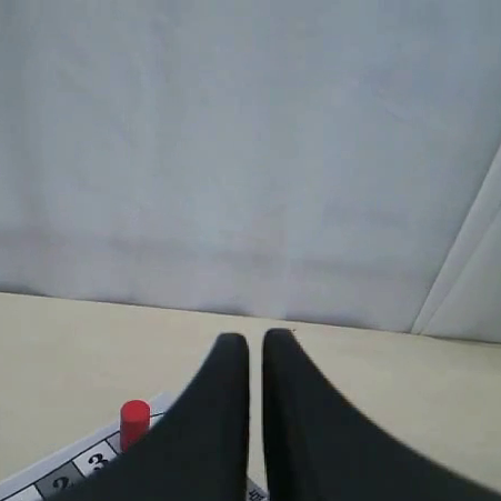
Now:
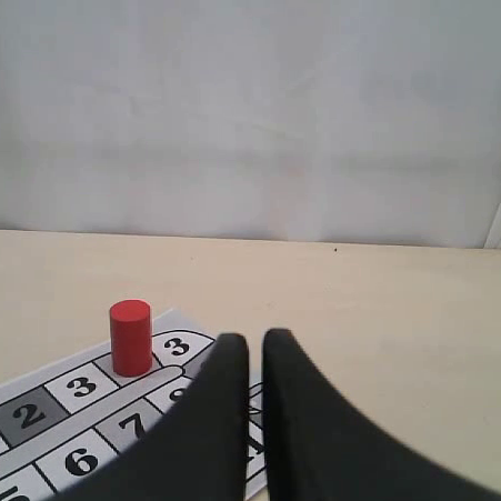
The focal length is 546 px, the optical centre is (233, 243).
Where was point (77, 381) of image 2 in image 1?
[95, 457]
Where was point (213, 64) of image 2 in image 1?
[207, 190]
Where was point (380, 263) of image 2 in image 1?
[326, 346]
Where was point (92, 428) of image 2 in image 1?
hidden
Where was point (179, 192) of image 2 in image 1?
[173, 276]
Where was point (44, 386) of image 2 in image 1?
[73, 461]
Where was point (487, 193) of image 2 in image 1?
[414, 294]
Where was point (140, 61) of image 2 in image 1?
[149, 184]
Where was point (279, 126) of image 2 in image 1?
[256, 236]
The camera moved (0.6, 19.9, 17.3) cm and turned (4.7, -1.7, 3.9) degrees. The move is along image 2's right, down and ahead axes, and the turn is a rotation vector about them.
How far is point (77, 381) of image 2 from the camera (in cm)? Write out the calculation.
Same point in image 1: (95, 457)
Lens distortion: small
With the camera's turn undone = (95, 457) rotated by (-4.7, 1.7, -3.9) degrees = (124, 518)
Parallax in y = 518 − 381 = 137 px
Pixels from centre = 518 − 243 = 275 px
Depth = (focal length × move down − pixels from centre × move ahead) ÷ parallax = (546 × 19.9 − 275 × 17.3) ÷ 137 = (10865.4 − 4757.5) ÷ 137 = 6107.9 ÷ 137 = 44.6 cm
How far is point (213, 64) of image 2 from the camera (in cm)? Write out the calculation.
Same point in image 1: (207, 190)
Lens distortion: small
With the camera's turn undone = (207, 190) rotated by (-4.7, 1.7, -3.9) degrees = (221, 236)
Parallax in y = 236 − 64 = 172 px
Pixels from centre = 236 − 243 = -7 px
Depth = (focal length × move down − pixels from centre × move ahead) ÷ parallax = (546 × 19.9 − (-7) × 17.3) ÷ 172 = (10865.4 − (-121.1)) ÷ 172 = 10986.5 ÷ 172 = 63.9 cm
